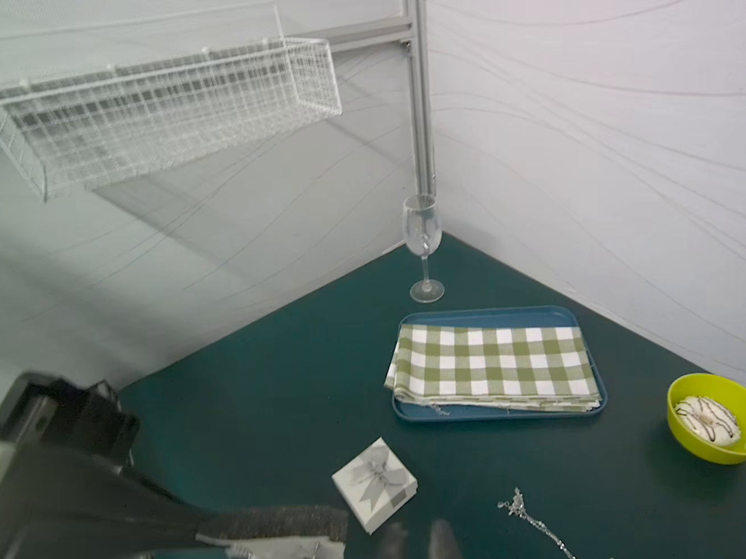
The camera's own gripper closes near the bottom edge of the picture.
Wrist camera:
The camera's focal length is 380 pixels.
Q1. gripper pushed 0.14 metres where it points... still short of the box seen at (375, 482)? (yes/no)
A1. Yes

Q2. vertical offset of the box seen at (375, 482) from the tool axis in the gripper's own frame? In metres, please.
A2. Down: 0.264 metres

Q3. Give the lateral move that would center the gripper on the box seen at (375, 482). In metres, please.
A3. Left: 0.044 metres

